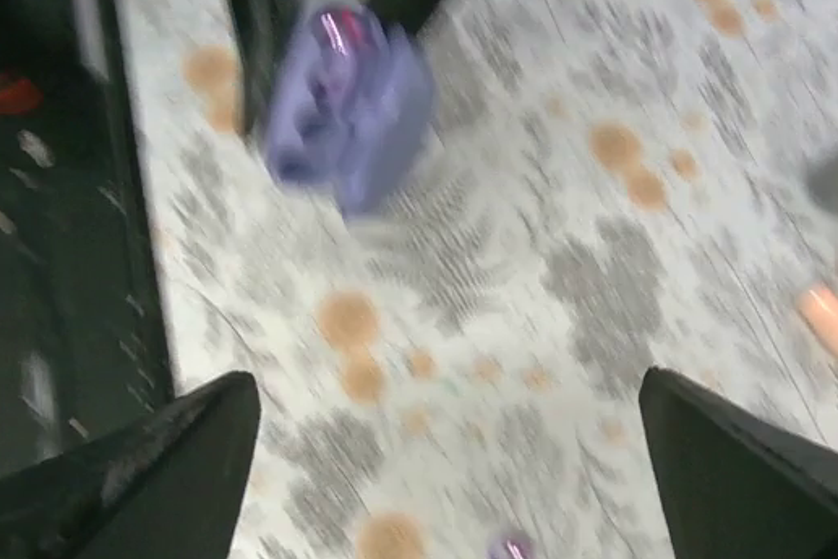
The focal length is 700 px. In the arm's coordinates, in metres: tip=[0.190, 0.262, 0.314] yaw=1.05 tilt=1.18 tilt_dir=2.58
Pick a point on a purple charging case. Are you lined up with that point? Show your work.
Purple charging case: at (352, 102)
Spot straight below the gripper: (404, 471)
Gap right in the image ≈ -0.026 m
Gap up in the image ≈ 0.095 m
Image right, in the arm's axes = (cos(yaw), sin(yaw)) = (cos(1.05), sin(1.05)) = (0.498, 0.867)
Image up, in the arm's axes = (-sin(yaw), cos(yaw)) = (-0.867, 0.498)
Move = gap right × image right + gap up × image up = -0.026 × (0.498, 0.867) + 0.095 × (-0.867, 0.498) = (-0.095, 0.025) m
New position = tip + move = (0.190, 0.262) + (-0.095, 0.025) = (0.095, 0.287) m
Length of the move = √((-0.095)² + 0.025²) = 0.098 m
Lined up (within 0.02 m)? 0.098 ≥ 0.02, so no
